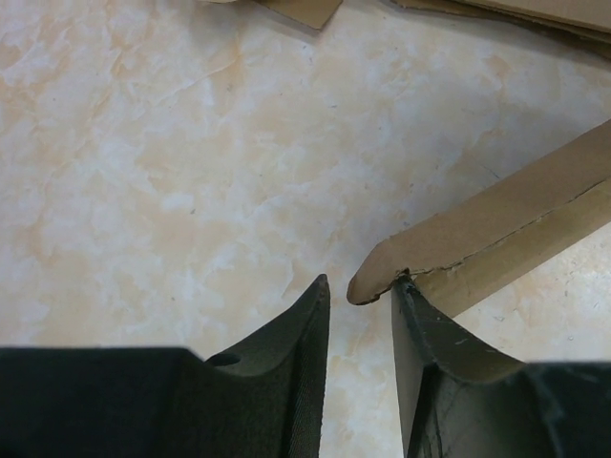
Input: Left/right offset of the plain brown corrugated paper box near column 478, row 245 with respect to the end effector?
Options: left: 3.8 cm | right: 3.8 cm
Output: right: 3.8 cm
